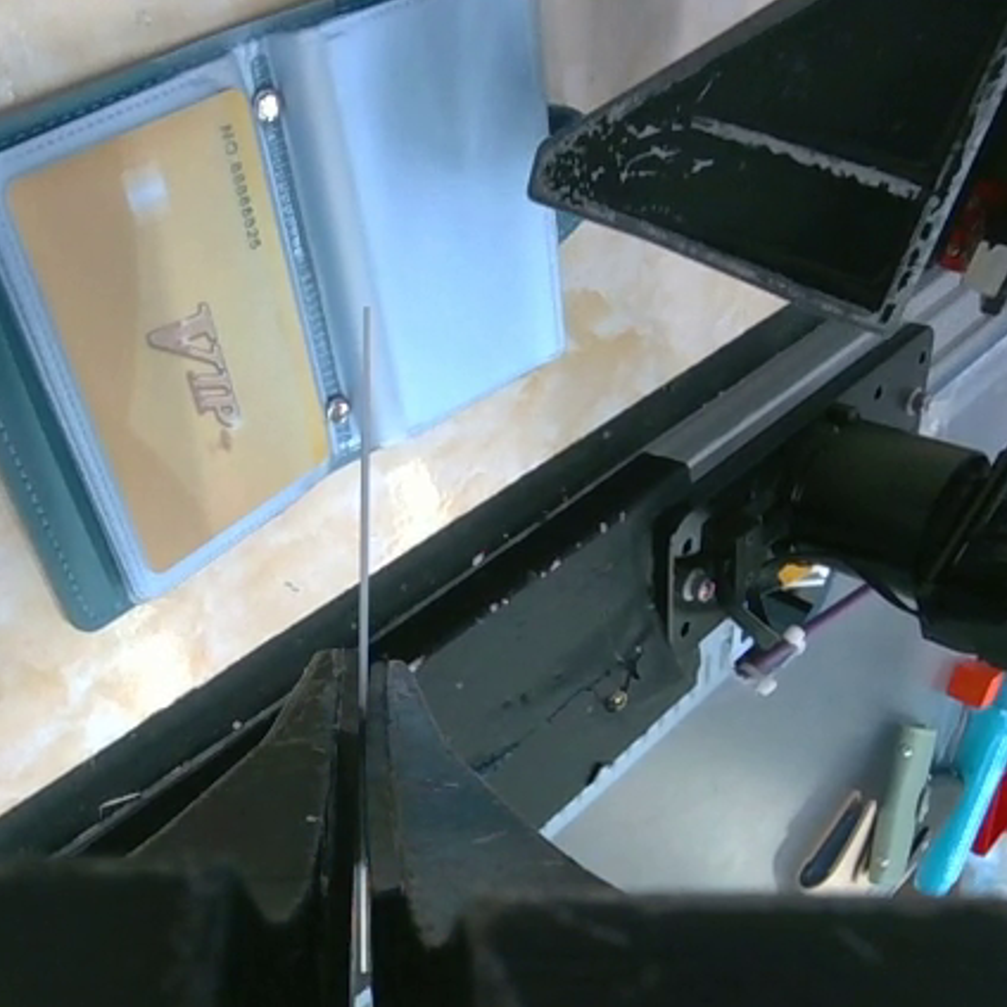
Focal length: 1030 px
How long is the yellow-orange credit card near (143, 214) from one end to the other? Report lengths in cm. 8.9 cm.
depth from camera for the yellow-orange credit card near (143, 214)
Report lengths in cm. 20.2 cm.
